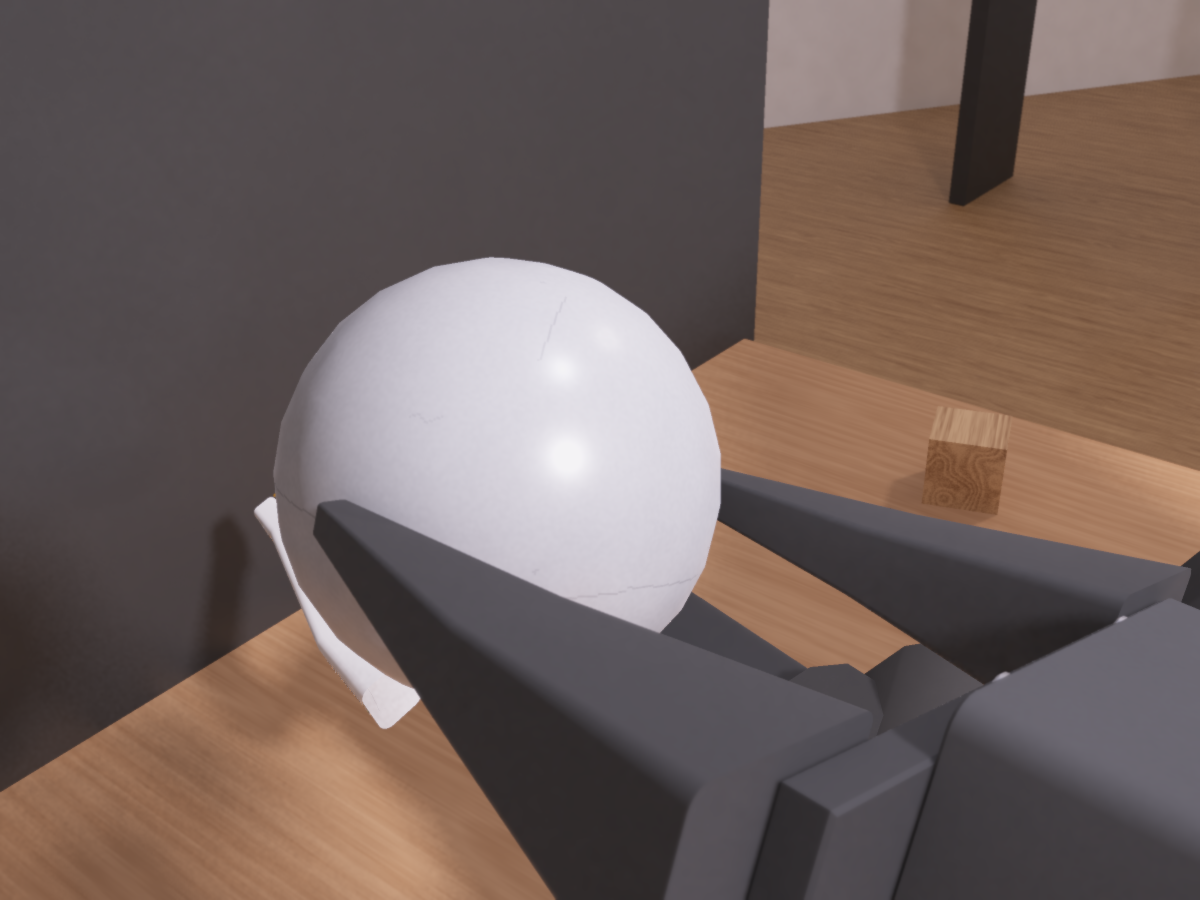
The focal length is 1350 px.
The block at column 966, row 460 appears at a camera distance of 66.8 centimeters.
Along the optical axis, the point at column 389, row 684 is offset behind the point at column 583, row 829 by 32.3 centimeters.
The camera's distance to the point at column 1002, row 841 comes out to 12.2 centimeters.
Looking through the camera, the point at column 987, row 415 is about 69.0 centimeters away.
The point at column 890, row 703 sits 35.3 centimeters from the camera.
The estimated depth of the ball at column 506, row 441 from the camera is 17.1 centimeters.
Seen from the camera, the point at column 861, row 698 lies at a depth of 35.6 centimeters.
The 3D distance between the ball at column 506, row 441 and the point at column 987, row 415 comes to 56.0 centimeters.
